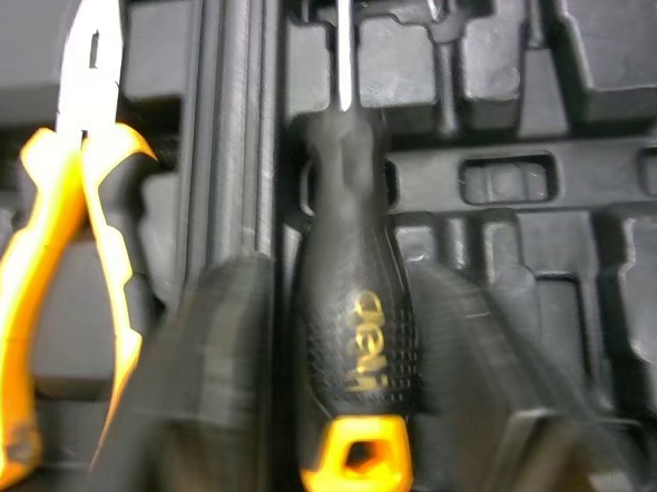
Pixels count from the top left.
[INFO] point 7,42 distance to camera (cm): 12.7
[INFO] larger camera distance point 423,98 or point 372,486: point 423,98
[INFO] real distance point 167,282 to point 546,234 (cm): 9.6
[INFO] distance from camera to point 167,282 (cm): 10.9
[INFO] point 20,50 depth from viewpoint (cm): 12.6
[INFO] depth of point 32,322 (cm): 11.8
